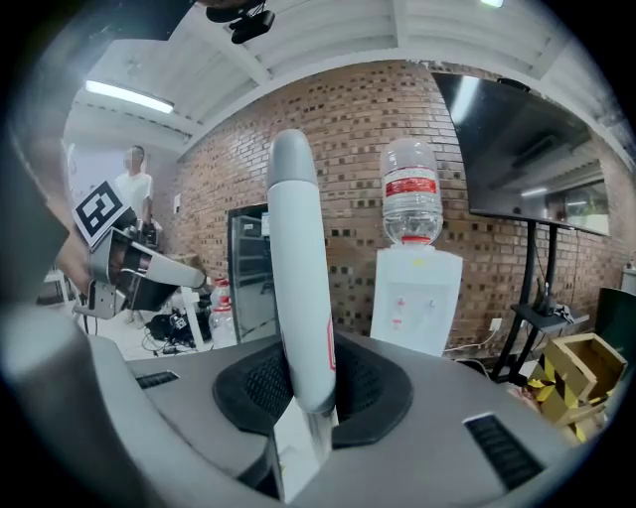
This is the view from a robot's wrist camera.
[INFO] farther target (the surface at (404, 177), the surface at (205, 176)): the surface at (205, 176)
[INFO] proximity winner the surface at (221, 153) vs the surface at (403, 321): the surface at (403, 321)
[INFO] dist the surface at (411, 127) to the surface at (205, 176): 89.3 inches
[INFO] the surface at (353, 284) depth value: 38.3 inches
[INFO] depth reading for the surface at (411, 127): 28.7 inches
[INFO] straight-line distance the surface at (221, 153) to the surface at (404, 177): 78.0 inches
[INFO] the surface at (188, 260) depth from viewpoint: 59.3 inches
